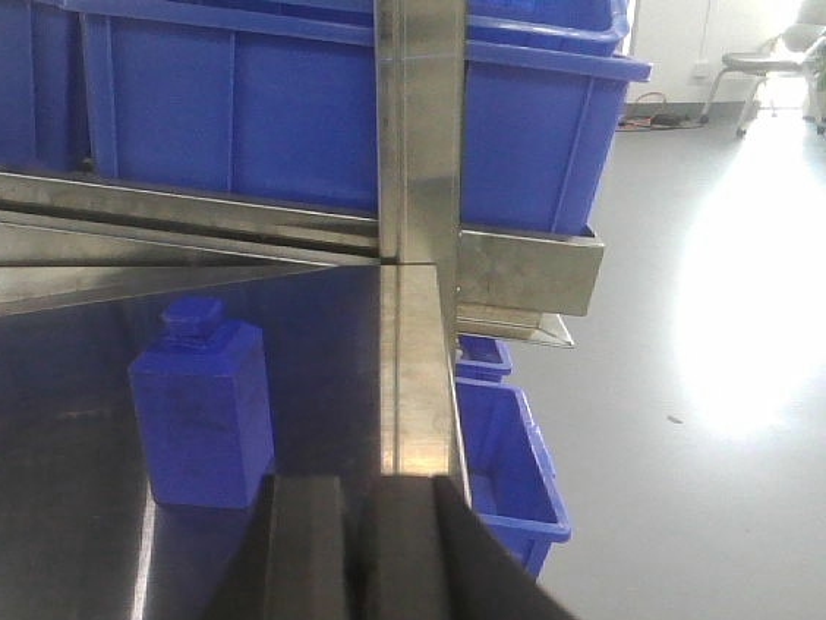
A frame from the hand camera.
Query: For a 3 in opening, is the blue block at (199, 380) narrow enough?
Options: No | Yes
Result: Yes
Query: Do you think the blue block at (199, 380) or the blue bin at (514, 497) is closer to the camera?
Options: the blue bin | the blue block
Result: the blue block
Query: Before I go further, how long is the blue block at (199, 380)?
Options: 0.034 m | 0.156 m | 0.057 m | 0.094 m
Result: 0.094 m
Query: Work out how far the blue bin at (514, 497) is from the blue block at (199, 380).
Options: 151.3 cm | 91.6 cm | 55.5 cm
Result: 91.6 cm
